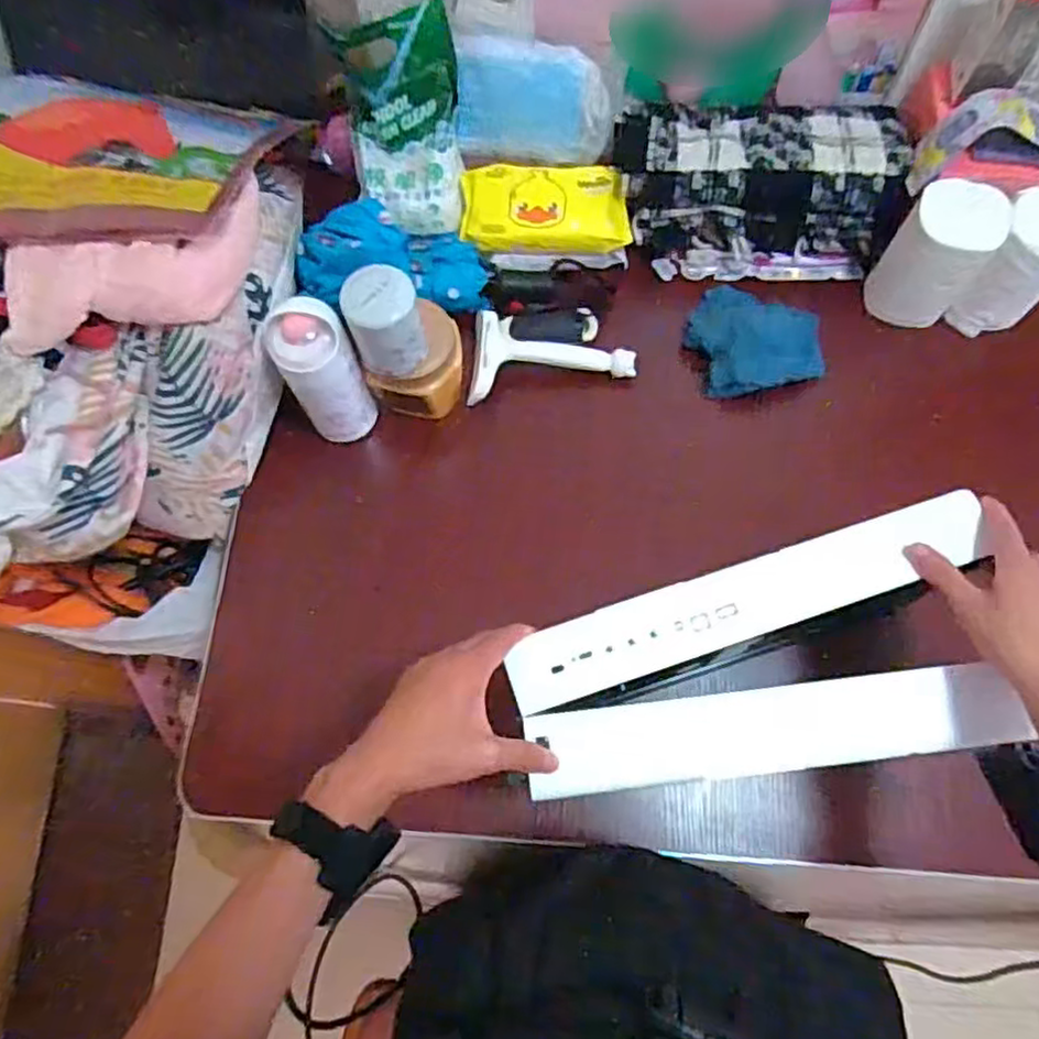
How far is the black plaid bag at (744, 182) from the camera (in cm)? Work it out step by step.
Endpoints: (611, 162), (910, 165)
True size ≈ 33.2 cm
Size in pixels = √((910 - 611)² + (165 - 162)²) = 299 px
Focal length ≈ 740 px
Depth = focal length · true size / size in pixels = 740 · 33.2 / 299 = 82.2 cm
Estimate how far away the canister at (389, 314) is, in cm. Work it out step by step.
Endpoints: (371, 265), (396, 378)
True size ≈ 10.6 cm
Size in pixels = √((396 - 371)² + (378 - 265)²) = 116 px
Depth = focal length · true size / size in pixels = 740 · 10.6 / 116 = 67.6 cm
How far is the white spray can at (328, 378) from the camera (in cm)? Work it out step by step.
Endpoints: (285, 300), (356, 442)
True size ≈ 15.5 cm
Size in pixels = √((356 - 285)² + (442 - 300)²) = 159 px
Depth = focal length · true size / size in pixels = 740 · 15.5 / 159 = 72.1 cm
